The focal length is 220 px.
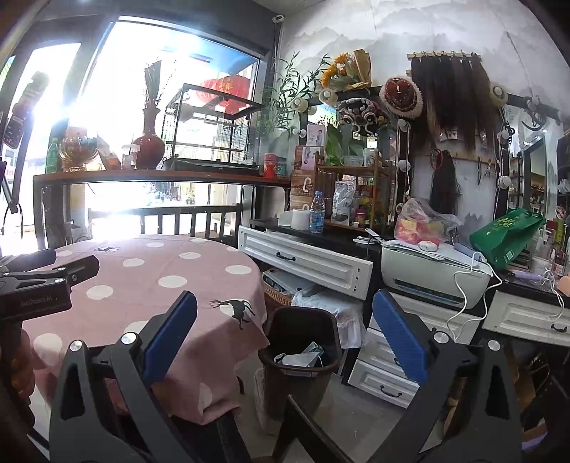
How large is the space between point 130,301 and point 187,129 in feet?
4.271

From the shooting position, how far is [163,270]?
0.503 meters

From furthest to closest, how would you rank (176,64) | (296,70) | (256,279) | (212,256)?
(296,70), (176,64), (212,256), (256,279)

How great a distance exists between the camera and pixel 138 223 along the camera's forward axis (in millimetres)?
1313

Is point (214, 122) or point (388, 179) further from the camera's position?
point (214, 122)

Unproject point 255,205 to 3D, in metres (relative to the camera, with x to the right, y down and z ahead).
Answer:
(-0.249, -0.207, 1.782)

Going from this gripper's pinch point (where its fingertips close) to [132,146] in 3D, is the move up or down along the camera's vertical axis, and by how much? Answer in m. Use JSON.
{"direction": "up", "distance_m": 0.427}

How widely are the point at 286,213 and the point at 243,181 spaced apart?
0.347 m

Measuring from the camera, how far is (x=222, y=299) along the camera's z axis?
410 mm

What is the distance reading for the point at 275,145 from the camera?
1.654 m

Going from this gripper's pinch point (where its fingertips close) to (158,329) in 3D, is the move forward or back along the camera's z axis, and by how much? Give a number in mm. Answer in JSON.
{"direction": "back", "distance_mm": 56}

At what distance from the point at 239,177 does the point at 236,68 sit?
1585 mm

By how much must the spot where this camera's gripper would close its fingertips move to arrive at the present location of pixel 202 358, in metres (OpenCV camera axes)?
(-0.131, 0.161, 0.151)

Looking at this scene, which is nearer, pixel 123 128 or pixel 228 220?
pixel 123 128

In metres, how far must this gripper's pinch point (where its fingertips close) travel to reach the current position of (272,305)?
1.164

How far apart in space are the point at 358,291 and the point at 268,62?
1.967 metres

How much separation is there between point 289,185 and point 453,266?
3.779ft

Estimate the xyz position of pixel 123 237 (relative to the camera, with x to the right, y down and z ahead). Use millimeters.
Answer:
(-687, 29, 736)

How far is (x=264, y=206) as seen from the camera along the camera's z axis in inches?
71.83

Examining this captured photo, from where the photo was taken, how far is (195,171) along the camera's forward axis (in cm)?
105.0

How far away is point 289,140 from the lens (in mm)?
1537

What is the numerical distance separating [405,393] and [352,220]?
2.889 feet

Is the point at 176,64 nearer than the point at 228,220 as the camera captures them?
Yes

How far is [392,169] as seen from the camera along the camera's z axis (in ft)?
3.383

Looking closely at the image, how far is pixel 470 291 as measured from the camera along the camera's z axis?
48.1 centimetres

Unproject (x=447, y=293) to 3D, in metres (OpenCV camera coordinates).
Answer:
(0.522, 0.203, 0.546)

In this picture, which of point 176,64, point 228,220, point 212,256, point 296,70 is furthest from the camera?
point 228,220
